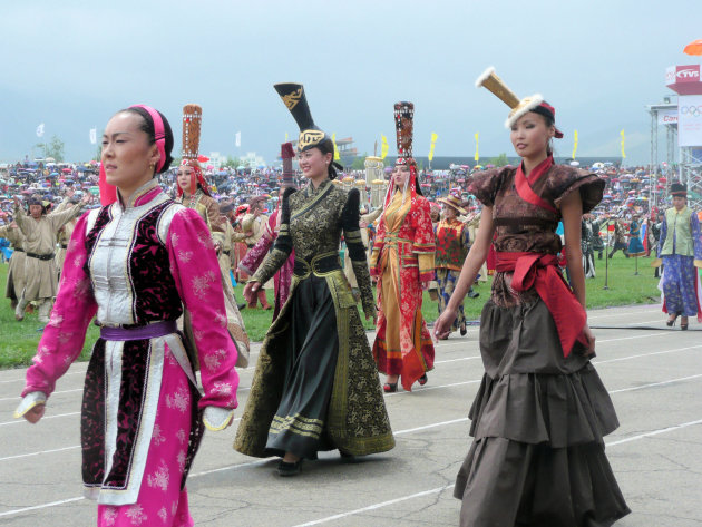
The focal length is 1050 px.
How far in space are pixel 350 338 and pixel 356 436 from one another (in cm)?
61

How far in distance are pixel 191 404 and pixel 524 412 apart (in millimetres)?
1697

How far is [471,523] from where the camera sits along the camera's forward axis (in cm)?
455

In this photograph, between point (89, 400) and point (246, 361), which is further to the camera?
point (246, 361)

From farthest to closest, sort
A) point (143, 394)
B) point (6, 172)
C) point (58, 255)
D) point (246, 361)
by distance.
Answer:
point (6, 172) → point (58, 255) → point (246, 361) → point (143, 394)

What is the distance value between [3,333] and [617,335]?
28.2 ft

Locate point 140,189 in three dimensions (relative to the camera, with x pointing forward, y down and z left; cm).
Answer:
(368, -26, 74)

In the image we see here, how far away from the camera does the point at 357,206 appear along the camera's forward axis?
265 inches

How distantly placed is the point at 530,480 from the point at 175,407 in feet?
6.28

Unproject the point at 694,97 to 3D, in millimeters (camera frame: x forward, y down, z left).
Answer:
(73062, -11544, -23902)

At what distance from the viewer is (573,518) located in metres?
4.70

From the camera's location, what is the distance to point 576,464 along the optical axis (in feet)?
15.6

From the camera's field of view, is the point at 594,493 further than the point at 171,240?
Yes

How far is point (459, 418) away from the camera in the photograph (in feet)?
26.4

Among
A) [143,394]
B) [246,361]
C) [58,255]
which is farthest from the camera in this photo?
[58,255]

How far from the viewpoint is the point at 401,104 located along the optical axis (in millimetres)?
9914

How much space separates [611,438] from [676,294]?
8645 mm

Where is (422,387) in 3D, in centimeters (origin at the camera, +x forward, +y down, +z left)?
(980, 115, -67)

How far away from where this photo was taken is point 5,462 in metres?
6.75

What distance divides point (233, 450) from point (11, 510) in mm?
1866

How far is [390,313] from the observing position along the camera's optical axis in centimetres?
932

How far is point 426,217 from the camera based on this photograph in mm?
9398

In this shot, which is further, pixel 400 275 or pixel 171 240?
pixel 400 275
